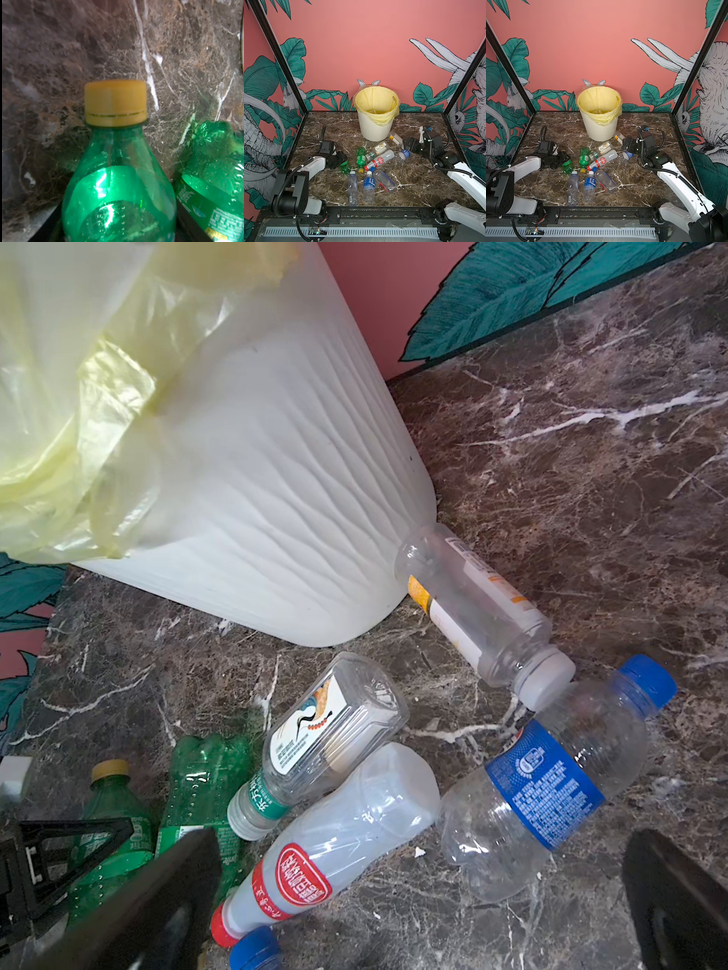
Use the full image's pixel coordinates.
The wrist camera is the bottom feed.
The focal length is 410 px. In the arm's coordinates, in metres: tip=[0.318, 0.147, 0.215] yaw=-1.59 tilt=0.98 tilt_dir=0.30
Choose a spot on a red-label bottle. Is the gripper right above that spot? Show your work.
Red-label bottle: pixel (333, 847)
Going straight down, the gripper lands at: (536, 835)
Offset right in the picture: about -0.128 m
Offset up in the picture: about -0.005 m
Picture right, in the arm's axes = (cos(yaw), sin(yaw)) = (cos(-1.59), sin(-1.59)) = (-0.019, -1.000)
Picture up, in the arm's axes = (-sin(yaw), cos(yaw)) = (1.000, -0.019)
Move = offset right * picture right + offset up * picture up = -0.128 * (-0.019, -1.000) + (-0.005) * (1.000, -0.019) = (-0.003, 0.128) m
Goal = tip + move = (0.318, 0.147) + (-0.003, 0.128) = (0.315, 0.275) m
Length of the move = sqrt((-0.003)^2 + 0.128^2) = 0.128 m
Lined up (within 0.02 m)? 0.128 >= 0.02, so no
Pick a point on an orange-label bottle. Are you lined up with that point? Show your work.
Orange-label bottle: pixel (476, 613)
Going straight down, the gripper lands at: (536, 835)
Offset right in the picture: about -0.021 m
Offset up in the picture: about 0.124 m
Picture right, in the arm's axes = (cos(yaw), sin(yaw)) = (cos(-1.59), sin(-1.59)) = (-0.019, -1.000)
Picture up, in the arm's axes = (-sin(yaw), cos(yaw)) = (1.000, -0.019)
Move = offset right * picture right + offset up * picture up = -0.021 * (-0.019, -1.000) + 0.124 * (1.000, -0.019) = (0.124, 0.019) m
Goal = tip + move = (0.318, 0.147) + (0.124, 0.019) = (0.442, 0.166) m
Length of the move = sqrt(0.124^2 + 0.019^2) = 0.125 m
Lined up (within 0.02 m)? 0.125 >= 0.02, so no
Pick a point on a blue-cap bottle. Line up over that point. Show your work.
Blue-cap bottle: pixel (546, 783)
Going straight down, the gripper lands at: (536, 835)
Offset right in the picture: about 0.009 m
Offset up in the picture: about 0.023 m
Picture right, in the arm's axes = (cos(yaw), sin(yaw)) = (cos(-1.59), sin(-1.59)) = (-0.019, -1.000)
Picture up, in the arm's axes = (-sin(yaw), cos(yaw)) = (1.000, -0.019)
Move = offset right * picture right + offset up * picture up = 0.009 * (-0.019, -1.000) + 0.023 * (1.000, -0.019) = (0.023, -0.009) m
Goal = tip + move = (0.318, 0.147) + (0.023, -0.009) = (0.341, 0.138) m
Length of the move = sqrt(0.023^2 + (-0.009)^2) = 0.025 m
Lined up before moving (within 0.02 m)? 0.025 >= 0.02, so no
